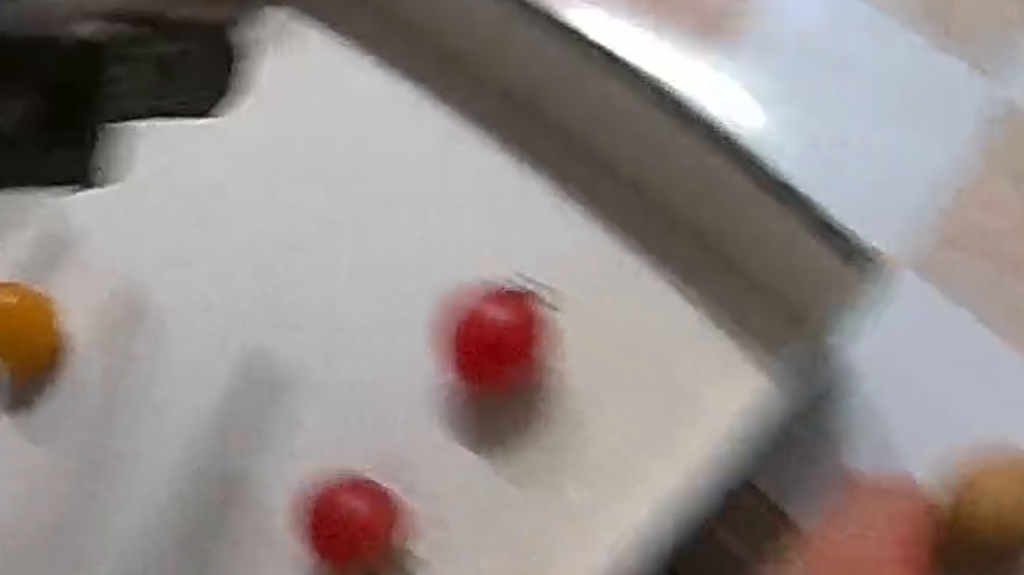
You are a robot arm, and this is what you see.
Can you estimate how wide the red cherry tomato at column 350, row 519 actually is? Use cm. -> 1.8 cm wide.
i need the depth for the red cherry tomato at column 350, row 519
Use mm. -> It's about 177 mm away.
